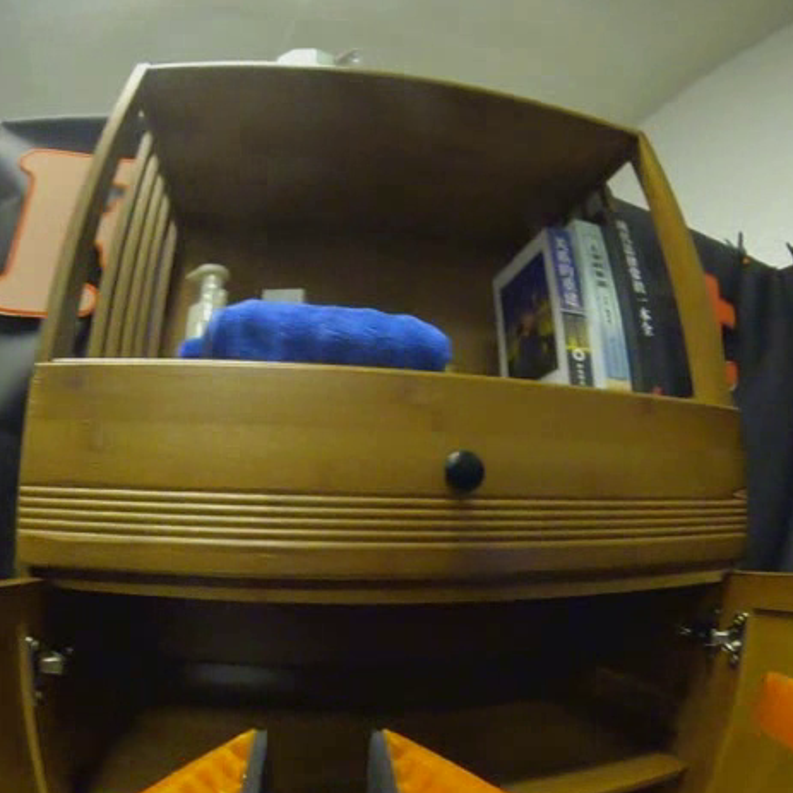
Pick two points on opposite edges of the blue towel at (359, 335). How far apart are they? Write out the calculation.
True size ≈ 16.8 cm
Endpoints: (207, 328), (448, 340)
Size in pixels = √((448 − 207)² + (340 − 328)²) = 241 px
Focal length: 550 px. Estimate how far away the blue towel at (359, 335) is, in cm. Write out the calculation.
Distance = focal length × true size ÷ size in pixels = 550 × 16.8 ÷ 241 = 38.3 cm
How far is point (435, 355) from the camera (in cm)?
36.2
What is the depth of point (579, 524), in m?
0.324
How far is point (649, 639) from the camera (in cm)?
43.2
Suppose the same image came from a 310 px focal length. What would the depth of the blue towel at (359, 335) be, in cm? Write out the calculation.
Distance = focal length × true size ÷ size in pixels = 310 × 16.8 ÷ 241 = 21.6 cm
